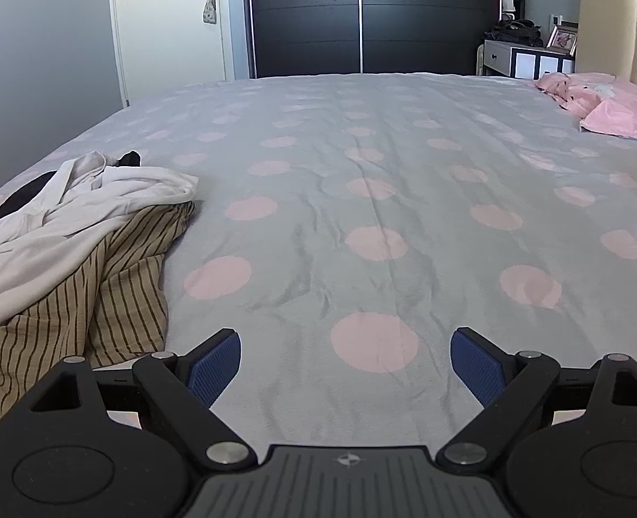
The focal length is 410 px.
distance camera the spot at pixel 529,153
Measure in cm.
Roughly 69 centimetres.
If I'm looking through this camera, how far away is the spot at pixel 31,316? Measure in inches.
Its depth is about 12 inches.
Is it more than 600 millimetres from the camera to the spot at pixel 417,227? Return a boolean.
false
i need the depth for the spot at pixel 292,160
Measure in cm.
Roughly 68 centimetres from the viewpoint.
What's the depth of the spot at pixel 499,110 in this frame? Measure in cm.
I'd say 98 centimetres.
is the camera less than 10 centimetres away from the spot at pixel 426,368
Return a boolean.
false
